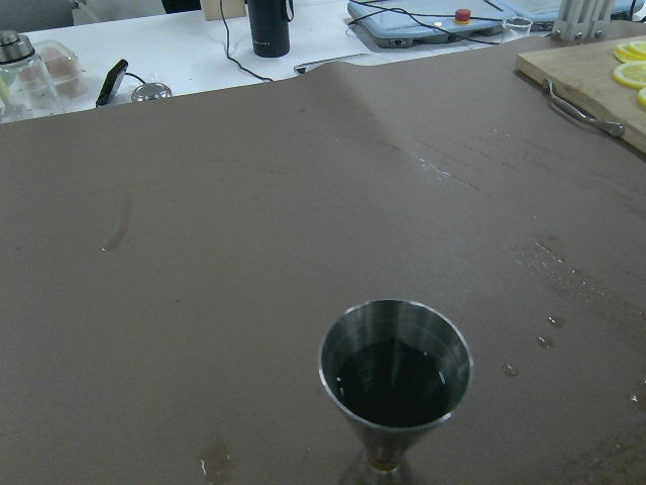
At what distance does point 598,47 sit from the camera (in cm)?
57.4

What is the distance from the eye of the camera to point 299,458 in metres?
0.239

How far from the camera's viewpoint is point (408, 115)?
49.6 centimetres

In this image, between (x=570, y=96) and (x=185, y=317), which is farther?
(x=570, y=96)

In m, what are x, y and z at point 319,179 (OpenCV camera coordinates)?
(-0.004, -0.058, 0.416)

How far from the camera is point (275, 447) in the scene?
24.3 cm

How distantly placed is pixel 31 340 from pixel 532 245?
34.9cm

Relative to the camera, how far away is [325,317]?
304 mm

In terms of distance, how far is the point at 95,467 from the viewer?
23.8cm

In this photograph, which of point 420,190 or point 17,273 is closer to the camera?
point 17,273

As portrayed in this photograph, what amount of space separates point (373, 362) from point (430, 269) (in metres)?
0.173

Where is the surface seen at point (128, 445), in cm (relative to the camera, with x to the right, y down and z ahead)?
(-10.2, 10.5, 24.6)

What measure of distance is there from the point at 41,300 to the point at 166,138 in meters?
0.214

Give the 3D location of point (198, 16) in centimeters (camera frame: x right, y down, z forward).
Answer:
(-28.9, -52.7, 108.1)

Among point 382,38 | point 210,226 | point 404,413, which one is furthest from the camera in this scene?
point 382,38

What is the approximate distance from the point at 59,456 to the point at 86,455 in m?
0.014

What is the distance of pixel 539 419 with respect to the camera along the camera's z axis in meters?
0.250

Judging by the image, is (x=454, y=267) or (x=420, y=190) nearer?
(x=454, y=267)

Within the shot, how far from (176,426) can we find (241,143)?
0.948 feet

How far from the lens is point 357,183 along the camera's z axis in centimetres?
41.0

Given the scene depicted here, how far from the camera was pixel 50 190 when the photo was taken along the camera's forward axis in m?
0.415

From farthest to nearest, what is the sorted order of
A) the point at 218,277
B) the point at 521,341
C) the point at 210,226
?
the point at 210,226 > the point at 218,277 > the point at 521,341

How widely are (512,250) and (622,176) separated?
5.96 inches
